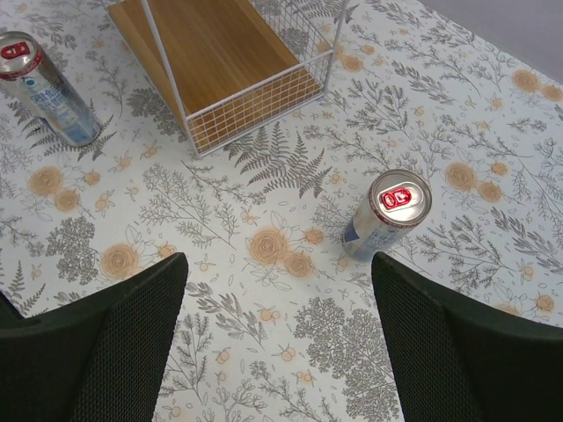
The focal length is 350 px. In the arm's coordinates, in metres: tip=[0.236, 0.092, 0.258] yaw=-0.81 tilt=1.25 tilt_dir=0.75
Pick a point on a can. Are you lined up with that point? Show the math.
Can: pixel (30, 75)
Where the gripper would land if lowered straight down: (274, 316)
Offset right in the picture: about -0.239 m
Offset up in the picture: about 0.208 m
Picture right, in the arm's axes = (cos(yaw), sin(yaw)) = (cos(-0.81), sin(-0.81)) = (0.689, -0.724)
Picture up, in the arm's axes = (-sin(yaw), cos(yaw)) = (0.724, 0.689)
Move = offset right * picture right + offset up * picture up = -0.239 * (0.689, -0.724) + 0.208 * (0.724, 0.689) = (-0.014, 0.316) m
New position = tip + move = (0.236, 0.092) + (-0.014, 0.316) = (0.222, 0.408) m
Length of the move = sqrt((-0.014)^2 + 0.316^2) = 0.316 m
Lined up (within 0.02 m)? 0.316 >= 0.02, so no
